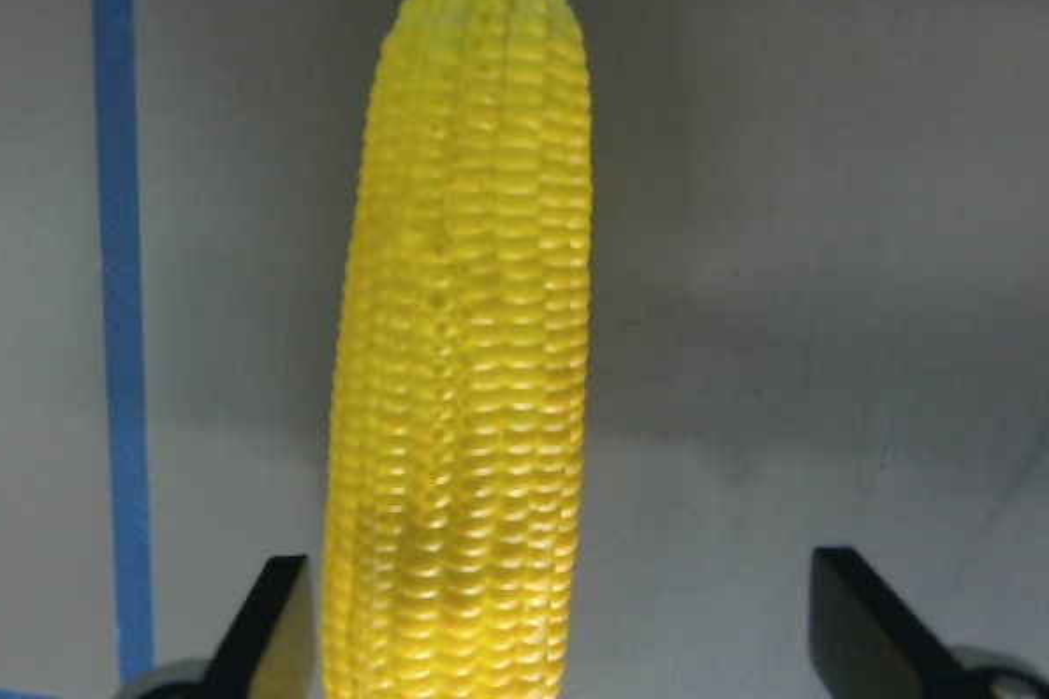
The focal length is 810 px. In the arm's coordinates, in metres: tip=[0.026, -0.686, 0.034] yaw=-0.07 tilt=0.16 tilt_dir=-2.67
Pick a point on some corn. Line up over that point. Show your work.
Corn: at (456, 435)
Spot straight below the gripper: (553, 571)
Offset right in the picture ≈ -0.016 m
Offset up in the picture ≈ 0.034 m
Picture right, in the arm's axes = (cos(yaw), sin(yaw)) = (cos(-0.07), sin(-0.07)) = (0.998, -0.070)
Picture up, in the arm's axes = (-sin(yaw), cos(yaw)) = (0.070, 0.998)
Move = offset right × picture right + offset up × picture up = -0.016 × (0.998, -0.070) + 0.034 × (0.070, 0.998) = (-0.014, 0.035) m
New position = tip + move = (0.026, -0.686) + (-0.014, 0.035) = (0.012, -0.651) m
Length of the move = √((-0.014)² + 0.035²) = 0.038 m
Lined up already (within 0.02 m)? 0.038 ≥ 0.02, so no
